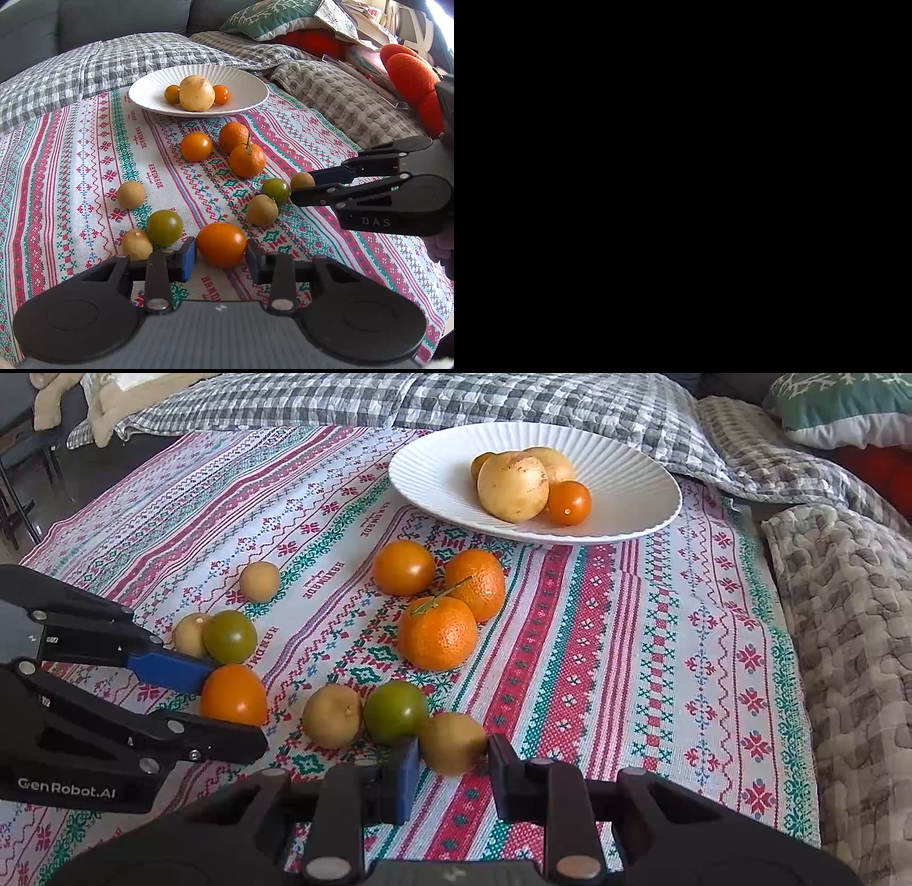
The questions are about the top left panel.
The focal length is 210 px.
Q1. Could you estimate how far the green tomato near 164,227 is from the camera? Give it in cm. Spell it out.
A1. Sixteen centimetres

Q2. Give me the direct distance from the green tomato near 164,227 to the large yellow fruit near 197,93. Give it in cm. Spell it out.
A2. Nineteen centimetres

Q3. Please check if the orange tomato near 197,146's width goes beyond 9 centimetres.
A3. No

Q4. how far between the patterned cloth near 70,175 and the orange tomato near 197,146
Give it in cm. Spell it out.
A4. Fifteen centimetres

